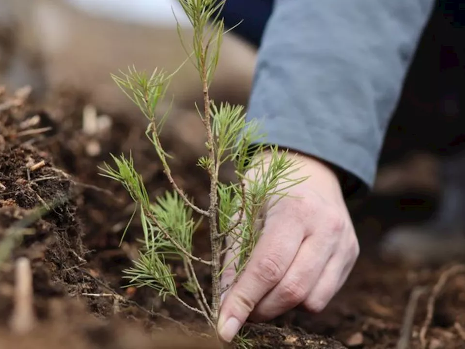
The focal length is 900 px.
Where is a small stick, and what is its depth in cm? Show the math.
Pixel: (23, 298)
Opposite edges: (22, 334), (24, 257)
Size in pixels = √((24 − 22)² + (334 − 257)²) = 77 px
True size ≈ 4.0 cm
Depth = focal length × true size ÷ size in pixels = 900 × 4.0 ÷ 77 = 46.8 cm
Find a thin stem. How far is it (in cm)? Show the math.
Pixel: (214, 198)
Opposite edges: (199, 34), (216, 320)
Size in pixels = √((216 − 199)² + (320 − 34)²) = 287 px
True size ≈ 18.7 cm
Depth = focal length × true size ÷ size in pixels = 900 × 18.7 ÷ 287 = 58.6 cm
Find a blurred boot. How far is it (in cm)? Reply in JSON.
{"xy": [461, 212], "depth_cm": 130.9}
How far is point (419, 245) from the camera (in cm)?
120.5
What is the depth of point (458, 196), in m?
1.32
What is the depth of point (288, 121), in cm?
71.9
